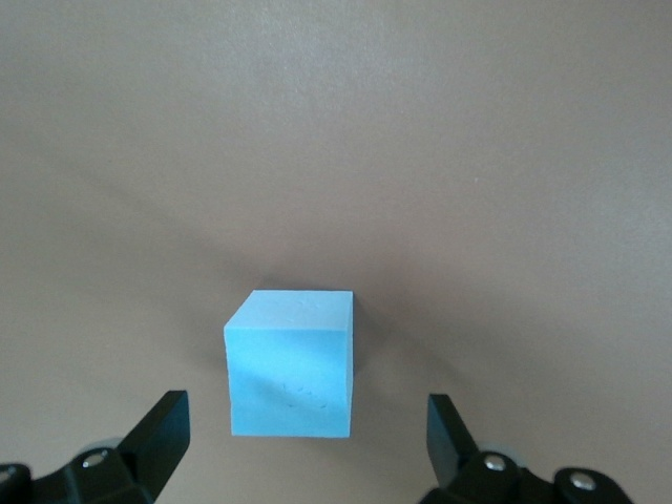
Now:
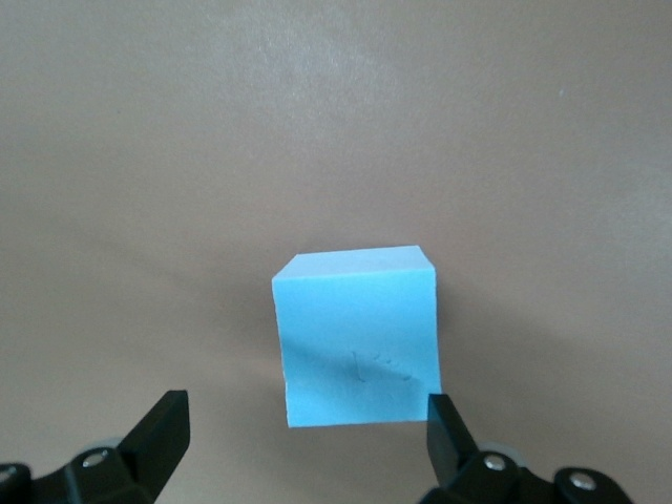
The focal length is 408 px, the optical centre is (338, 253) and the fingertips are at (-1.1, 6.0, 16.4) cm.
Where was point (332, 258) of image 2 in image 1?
[278, 302]
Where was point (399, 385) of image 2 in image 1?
[317, 411]
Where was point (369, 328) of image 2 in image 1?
[296, 368]
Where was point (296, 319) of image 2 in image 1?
[241, 358]
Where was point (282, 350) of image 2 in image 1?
[230, 380]
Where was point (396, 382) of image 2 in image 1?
[315, 409]
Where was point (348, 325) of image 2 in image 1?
[280, 365]
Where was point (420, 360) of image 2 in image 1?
[333, 394]
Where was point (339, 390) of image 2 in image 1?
[272, 411]
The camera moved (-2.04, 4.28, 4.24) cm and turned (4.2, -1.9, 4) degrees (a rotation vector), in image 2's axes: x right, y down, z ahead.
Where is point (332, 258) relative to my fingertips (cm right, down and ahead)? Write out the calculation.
Match in image 1: (278, 302)
Lens distortion: small
Without the rotation = (278, 302) rotated by (-4.2, 1.9, -4) degrees = (296, 336)
Parallax in y = 336 − 258 = 78 px
Pixels from centre = 336 − 253 = 83 px
Depth = (focal length × move down − pixels from centre × move ahead) ÷ parallax = (408 × 4.28 − 83 × 4.24) ÷ 78 = (1746.24 − 351.92) ÷ 78 = 1394.32 ÷ 78 = 17.9 cm
Right of the camera = (x − centre x) × depth ÷ focal length = (332 − 338) × 17.9 ÷ 408 = -0.3 cm
Down from the camera = (y − centre y) × depth ÷ focal length = (258 − 253) × 17.9 ÷ 408 = 0.2 cm
From the fingertips = (right, down, depth) − fingertips = (-0.3, 0.2, 17.9) − (-1.1, 6.0, 16.4) = (0.8, -5.8, 1.5) cm
Between the fingers? no
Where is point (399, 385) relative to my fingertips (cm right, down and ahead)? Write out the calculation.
Match in image 1: (317, 411)
Lens distortion: small
Without the rotation = (317, 411) rotated by (-4.2, 1.9, -4) degrees = (343, 447)
Parallax in y = 447 − 385 = 62 px
Pixels from centre = 447 − 253 = 194 px
Depth = (focal length × move down − pixels from centre × move ahead) ÷ parallax = (408 × 4.28 − 194 × 4.24) ÷ 62 = (1746.24 − 822.56) ÷ 62 = 923.68 ÷ 62 = 14.9 cm
Right of the camera = (x − centre x) × depth ÷ focal length = (399 − 338) × 14.9 ÷ 408 = 2.2 cm
Down from the camera = (y − centre y) × depth ÷ focal length = (385 − 253) × 14.9 ÷ 408 = 4.8 cm
From the fingertips = (right, down, depth) − fingertips = (2.2, 4.8, 14.9) − (-1.1, 6.0, 16.4) = (3.3, -1.2, -1.5) cm
Between the fingers? maybe
